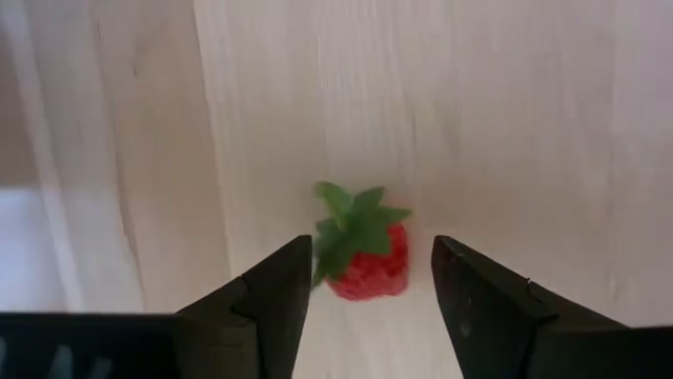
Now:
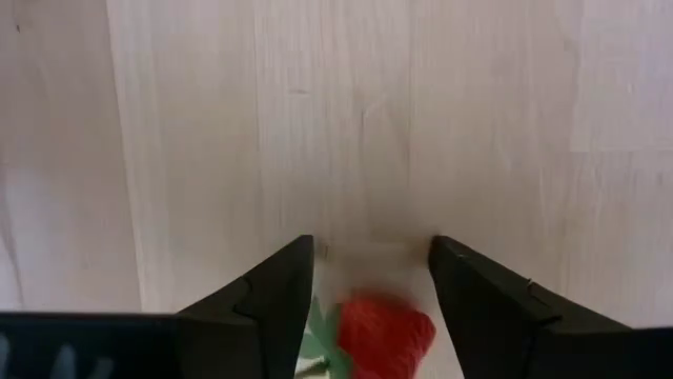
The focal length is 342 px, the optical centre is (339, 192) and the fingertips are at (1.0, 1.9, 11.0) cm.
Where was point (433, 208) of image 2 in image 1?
[477, 197]
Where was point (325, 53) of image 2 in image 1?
[378, 66]
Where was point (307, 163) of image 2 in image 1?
[368, 165]
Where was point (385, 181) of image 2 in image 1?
[435, 175]
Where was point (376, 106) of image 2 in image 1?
[425, 110]
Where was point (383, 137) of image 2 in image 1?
[433, 137]
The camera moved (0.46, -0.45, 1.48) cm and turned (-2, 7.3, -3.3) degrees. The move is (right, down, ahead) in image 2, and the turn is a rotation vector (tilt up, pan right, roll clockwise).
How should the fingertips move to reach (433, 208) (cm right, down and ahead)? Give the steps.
In image 1: (477, 197)
Lens distortion: small
Without the rotation = (477, 197) rotated by (2, -7.3, 3.3) degrees = (428, 191)
Parallax in y = 191 − 208 = -17 px
Pixels from centre = 191 − 192 = -1 px
Depth = (focal length × move down − pixels from centre × move ahead) / parallax = (342 × (-0.45) − (-1) × 1.48) / (-17) = (-153.9 − (-1.48)) / (-17) = -152.42 / (-17) = 9.0 cm
Right of the camera = (x − centre x) × depth / focal length = (433 − 339) × 9.0 / 342 = 2.5 cm
Down from the camera = (y − centre y) × depth / focal length = (208 − 192) × 9.0 / 342 = 0.4 cm
Offset = (right, down, depth) − fingertips = (2.5, 0.4, 9.0) − (1.0, 1.9, 11.0) = (1.5, -1.5, -2.0) cm
Between the fingers? no
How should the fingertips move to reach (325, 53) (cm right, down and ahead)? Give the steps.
In image 1: (378, 66)
Lens distortion: small
Without the rotation = (378, 66) rotated by (2, -7.3, 3.3) degrees = (342, 55)
Parallax in x = 342 − 325 = 17 px
Pixels from centre = 342 − 339 = 3 px
Depth = (focal length × move right − pixels from centre × move ahead) / parallax = (342 × 0.46 − 3 × 1.48) / 17 = (157.32 − 4.44) / 17 = 152.88 / 17 = 9.0 cm
Right of the camera = (x − centre x) × depth / focal length = (325 − 339) × 9.0 / 342 = -0.4 cm
Down from the camera = (y − centre y) × depth / focal length = (53 − 192) × 9.0 / 342 = -3.7 cm
Offset = (right, down, depth) − fingertips = (-0.4, -3.7, 9.0) − (1.0, 1.9, 11.0) = (-1.4, -5.6, -2.0) cm
Between the fingers? no
